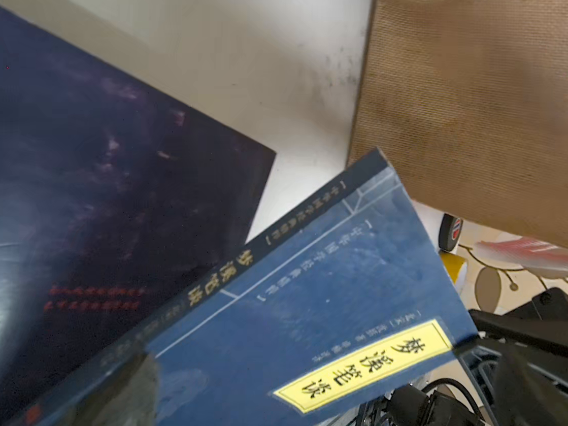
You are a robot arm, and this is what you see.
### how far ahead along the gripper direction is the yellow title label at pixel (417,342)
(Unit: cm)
Approx. 5.5 cm.

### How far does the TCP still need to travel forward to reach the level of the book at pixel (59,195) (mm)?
Approx. 51 mm.

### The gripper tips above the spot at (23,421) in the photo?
Yes.

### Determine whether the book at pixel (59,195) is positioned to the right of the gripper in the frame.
No.

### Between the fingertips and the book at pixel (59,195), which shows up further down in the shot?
The fingertips.

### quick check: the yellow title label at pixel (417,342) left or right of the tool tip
Right.

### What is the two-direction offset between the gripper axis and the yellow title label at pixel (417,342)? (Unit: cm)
4.6 cm right, then 5.8 cm down.

